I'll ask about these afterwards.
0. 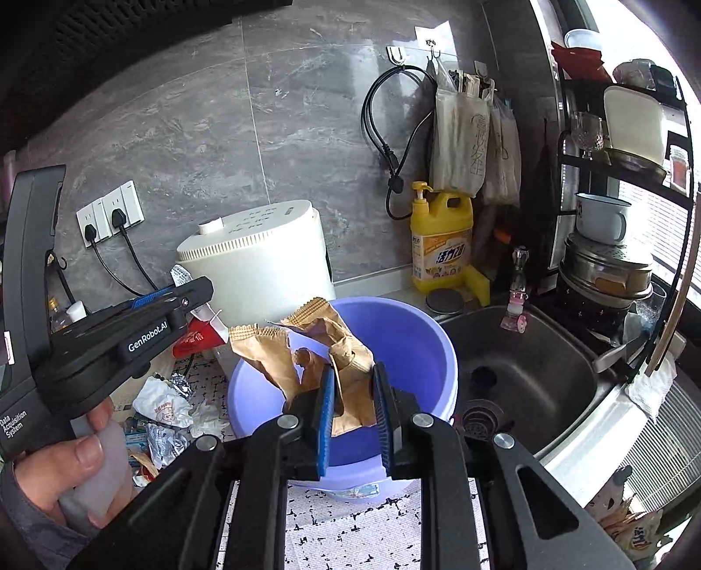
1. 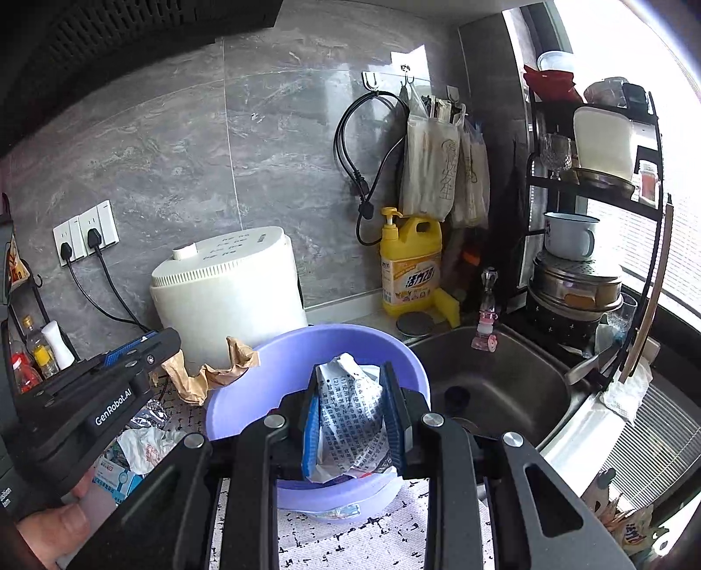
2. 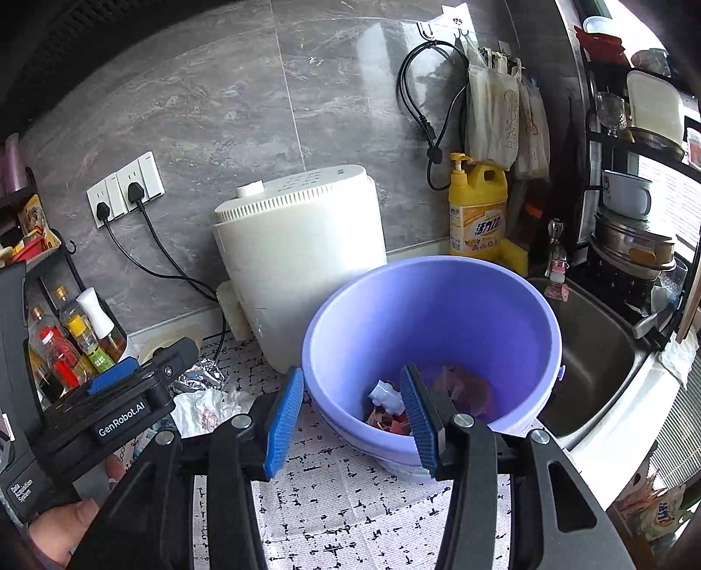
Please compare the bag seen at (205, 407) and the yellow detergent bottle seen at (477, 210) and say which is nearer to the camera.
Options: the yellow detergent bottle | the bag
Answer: the bag
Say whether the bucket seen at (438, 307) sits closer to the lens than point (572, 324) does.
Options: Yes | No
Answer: Yes
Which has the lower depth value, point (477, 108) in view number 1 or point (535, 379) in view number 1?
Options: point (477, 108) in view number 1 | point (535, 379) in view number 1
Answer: point (535, 379) in view number 1
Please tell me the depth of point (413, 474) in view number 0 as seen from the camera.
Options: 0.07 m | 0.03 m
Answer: 0.07 m
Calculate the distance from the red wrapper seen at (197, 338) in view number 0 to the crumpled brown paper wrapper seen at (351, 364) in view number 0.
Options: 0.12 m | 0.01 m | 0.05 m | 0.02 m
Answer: 0.12 m
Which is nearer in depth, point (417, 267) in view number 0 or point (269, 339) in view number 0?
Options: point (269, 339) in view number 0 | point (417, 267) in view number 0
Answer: point (269, 339) in view number 0
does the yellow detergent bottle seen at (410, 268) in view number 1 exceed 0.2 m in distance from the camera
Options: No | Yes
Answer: Yes
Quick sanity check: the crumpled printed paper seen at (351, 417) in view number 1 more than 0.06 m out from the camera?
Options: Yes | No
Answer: Yes
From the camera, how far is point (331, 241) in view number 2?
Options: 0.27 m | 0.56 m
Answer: 0.27 m
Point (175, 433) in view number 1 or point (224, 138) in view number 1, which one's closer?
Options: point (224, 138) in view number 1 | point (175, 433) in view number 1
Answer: point (175, 433) in view number 1
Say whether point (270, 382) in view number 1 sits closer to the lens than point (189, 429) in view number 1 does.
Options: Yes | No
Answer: Yes
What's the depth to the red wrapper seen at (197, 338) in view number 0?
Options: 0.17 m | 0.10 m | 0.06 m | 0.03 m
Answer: 0.17 m
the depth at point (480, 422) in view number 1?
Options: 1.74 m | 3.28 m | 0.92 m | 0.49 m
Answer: 0.49 m
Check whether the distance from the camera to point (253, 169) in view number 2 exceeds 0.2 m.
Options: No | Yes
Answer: Yes
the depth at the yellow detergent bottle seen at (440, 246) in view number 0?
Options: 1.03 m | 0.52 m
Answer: 0.52 m
